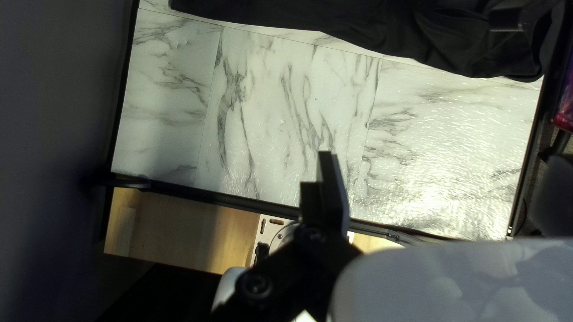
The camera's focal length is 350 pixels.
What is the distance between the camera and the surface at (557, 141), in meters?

0.671

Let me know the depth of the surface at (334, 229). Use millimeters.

103

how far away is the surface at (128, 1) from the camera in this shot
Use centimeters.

65.1

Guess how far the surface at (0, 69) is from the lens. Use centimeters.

41.9

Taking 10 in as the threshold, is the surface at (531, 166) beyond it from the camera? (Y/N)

Y

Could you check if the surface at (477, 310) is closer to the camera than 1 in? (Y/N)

N

